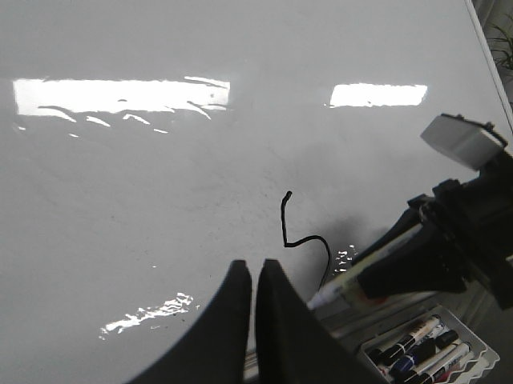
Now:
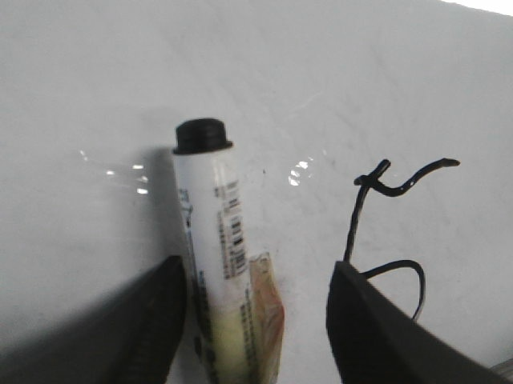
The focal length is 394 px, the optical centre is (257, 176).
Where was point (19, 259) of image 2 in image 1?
[167, 240]
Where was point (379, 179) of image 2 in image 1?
[286, 197]
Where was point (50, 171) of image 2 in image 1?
[171, 208]
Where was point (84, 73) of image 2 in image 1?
[176, 175]
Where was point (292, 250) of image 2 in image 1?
[259, 229]
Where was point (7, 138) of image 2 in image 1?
[158, 199]
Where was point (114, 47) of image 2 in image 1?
[183, 166]
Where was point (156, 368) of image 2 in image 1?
on the gripper
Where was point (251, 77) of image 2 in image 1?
[226, 166]
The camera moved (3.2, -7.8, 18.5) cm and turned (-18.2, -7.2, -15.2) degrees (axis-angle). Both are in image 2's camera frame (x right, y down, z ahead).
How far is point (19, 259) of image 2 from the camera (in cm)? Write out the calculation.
Same point in image 1: (167, 240)
Lens distortion: small
Without the rotation = (167, 240) rotated by (18.2, 7.2, 15.2) degrees = (220, 96)
Disparity in x = 220 - 19 = 201 px
Pixels from centre = 220 - 257 = -37 px
Depth = (focal length · move right - pixels from centre · move ahead) / disparity = (394 · 3.2 - (-37) · 18.5) / 201 = (1260.8 - (-684.5)) / 201 = 1945.3 / 201 = 9.7 cm
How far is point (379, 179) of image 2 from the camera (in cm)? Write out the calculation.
Same point in image 1: (286, 197)
Lens distortion: small
Without the rotation = (286, 197) rotated by (18.2, 7.2, 15.2) degrees = (348, 84)
Disparity in y = 84 - 179 = -95 px
Pixels from centre = 84 - 176 = -92 px
Depth = (focal length · move down - pixels from centre · move ahead) / disparity = (394 · (-7.8) - (-92) · 18.5) / (-95) = (-3073.2 - (-1702)) / (-95) = -1371.2 / (-95) = 14.4 cm
